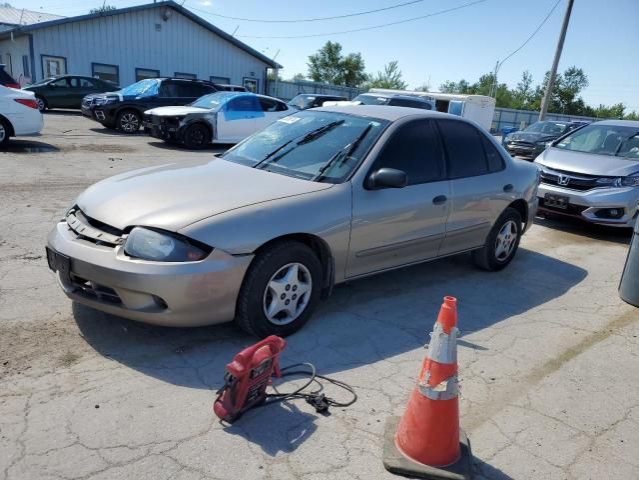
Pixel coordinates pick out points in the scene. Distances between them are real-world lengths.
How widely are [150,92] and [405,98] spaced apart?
25.1 ft

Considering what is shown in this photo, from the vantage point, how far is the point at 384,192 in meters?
4.14

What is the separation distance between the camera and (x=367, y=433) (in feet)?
9.05

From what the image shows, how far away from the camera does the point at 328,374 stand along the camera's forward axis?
3.29m

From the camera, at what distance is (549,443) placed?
2801mm

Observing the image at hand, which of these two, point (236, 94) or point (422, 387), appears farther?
point (236, 94)

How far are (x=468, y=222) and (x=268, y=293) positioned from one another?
2340 mm

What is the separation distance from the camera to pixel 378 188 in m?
4.04

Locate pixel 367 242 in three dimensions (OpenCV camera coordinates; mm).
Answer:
(379, 20, 4074)

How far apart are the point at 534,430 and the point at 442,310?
39.1 inches

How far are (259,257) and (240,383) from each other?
97 cm

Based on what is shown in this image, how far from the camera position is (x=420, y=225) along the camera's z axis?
14.6 feet

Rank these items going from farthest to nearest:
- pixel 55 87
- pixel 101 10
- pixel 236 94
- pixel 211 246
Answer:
pixel 101 10 → pixel 55 87 → pixel 236 94 → pixel 211 246

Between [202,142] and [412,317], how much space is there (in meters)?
10.4

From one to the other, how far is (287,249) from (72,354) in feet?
4.95

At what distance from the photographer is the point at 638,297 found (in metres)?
5.00

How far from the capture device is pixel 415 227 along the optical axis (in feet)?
14.5

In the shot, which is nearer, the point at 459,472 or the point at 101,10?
the point at 459,472

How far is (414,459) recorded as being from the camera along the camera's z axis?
2537 mm

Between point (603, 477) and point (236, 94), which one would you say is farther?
point (236, 94)

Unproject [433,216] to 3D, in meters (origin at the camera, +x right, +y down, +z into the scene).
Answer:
(1.00, -0.21, 4.55)

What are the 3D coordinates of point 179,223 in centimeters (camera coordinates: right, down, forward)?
(-87, -10, 324)

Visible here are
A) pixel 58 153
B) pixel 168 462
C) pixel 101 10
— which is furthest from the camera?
pixel 101 10
